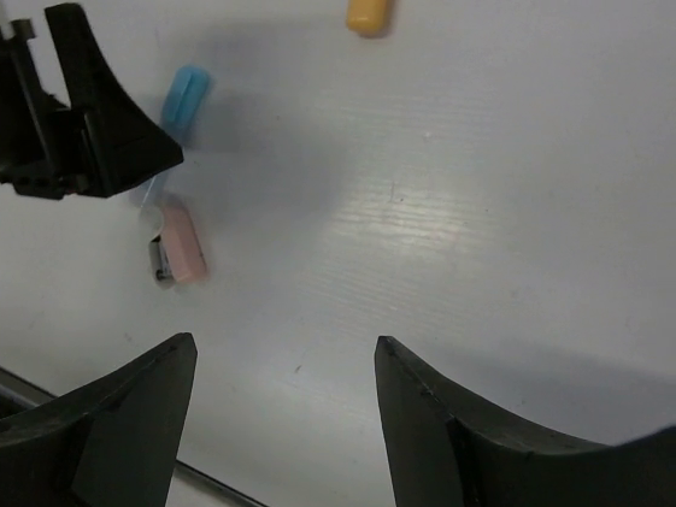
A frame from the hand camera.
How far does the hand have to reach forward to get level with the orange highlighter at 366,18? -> 23.1 cm along the approach axis.
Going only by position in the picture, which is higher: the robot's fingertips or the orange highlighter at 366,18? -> In the picture, the orange highlighter at 366,18 appears higher than the robot's fingertips.
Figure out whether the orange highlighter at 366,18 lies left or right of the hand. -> The answer is right.
